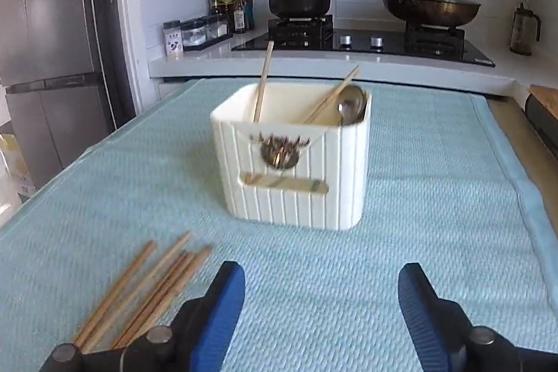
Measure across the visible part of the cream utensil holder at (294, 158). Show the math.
Actual size ≈ 15.6 cm
Opposite edges: (216, 149), (367, 159)
Size in the image = √((367 − 216)² + (159 − 149)²) = 151 px
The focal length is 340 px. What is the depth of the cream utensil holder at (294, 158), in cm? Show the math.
Depth = focal length × actual size ÷ size in the image = 340 × 15.6 ÷ 151 = 35.1 cm
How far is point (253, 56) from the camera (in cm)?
87.1
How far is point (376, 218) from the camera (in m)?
0.393
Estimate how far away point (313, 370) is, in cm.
23.7
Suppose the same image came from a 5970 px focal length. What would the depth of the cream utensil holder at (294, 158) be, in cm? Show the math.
Depth = focal length × actual size ÷ size in the image = 5970 × 15.6 ÷ 151 = 616.8 cm
